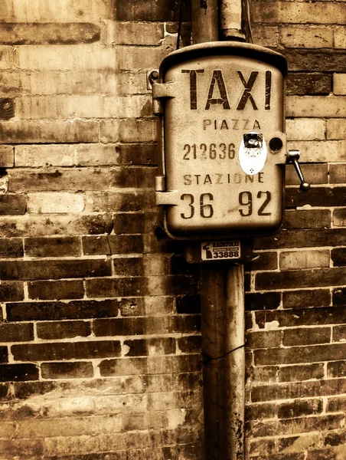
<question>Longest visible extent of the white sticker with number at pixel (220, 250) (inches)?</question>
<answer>I'd say 3.5 inches.</answer>
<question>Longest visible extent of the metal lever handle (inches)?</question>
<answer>I'd say 3.8 inches.</answer>
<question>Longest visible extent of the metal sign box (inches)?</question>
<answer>I'd say 16.3 inches.</answer>
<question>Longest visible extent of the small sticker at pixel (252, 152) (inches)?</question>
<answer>I'd say 3.7 inches.</answer>
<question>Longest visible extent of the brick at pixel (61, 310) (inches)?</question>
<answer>I'd say 11.3 inches.</answer>
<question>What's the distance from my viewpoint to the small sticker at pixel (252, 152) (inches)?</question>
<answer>It's roughly 42.8 inches from the lens.</answer>
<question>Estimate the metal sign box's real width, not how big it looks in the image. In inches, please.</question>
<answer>Probably around 10.5 inches.</answer>
